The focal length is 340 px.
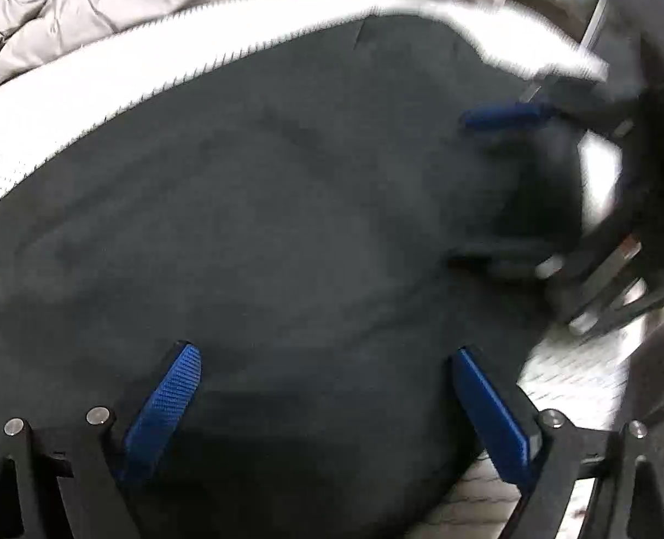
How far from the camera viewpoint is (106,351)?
0.322 ft

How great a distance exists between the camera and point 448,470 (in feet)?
0.317

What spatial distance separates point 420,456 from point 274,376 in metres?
0.056

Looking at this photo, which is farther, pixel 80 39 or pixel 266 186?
pixel 80 39

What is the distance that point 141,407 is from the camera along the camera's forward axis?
7.1cm

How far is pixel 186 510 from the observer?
79 mm

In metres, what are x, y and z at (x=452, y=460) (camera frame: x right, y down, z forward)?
(0.042, 0.066, 0.099)

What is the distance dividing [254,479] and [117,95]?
24.6cm

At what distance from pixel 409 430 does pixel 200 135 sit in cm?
17.2

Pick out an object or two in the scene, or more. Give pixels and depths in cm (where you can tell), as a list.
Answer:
- white mattress [6,140]
- dark pants [252,215]: 13.2 cm

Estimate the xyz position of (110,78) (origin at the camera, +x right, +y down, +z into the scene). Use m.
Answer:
(-0.176, -0.150, 0.193)

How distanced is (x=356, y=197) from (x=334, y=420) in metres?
0.090

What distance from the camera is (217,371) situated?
103 mm

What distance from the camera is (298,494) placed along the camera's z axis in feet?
0.286

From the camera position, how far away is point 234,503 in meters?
0.083

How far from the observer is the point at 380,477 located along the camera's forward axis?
92mm

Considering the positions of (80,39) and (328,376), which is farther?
(80,39)

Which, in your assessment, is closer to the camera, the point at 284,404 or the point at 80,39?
the point at 284,404
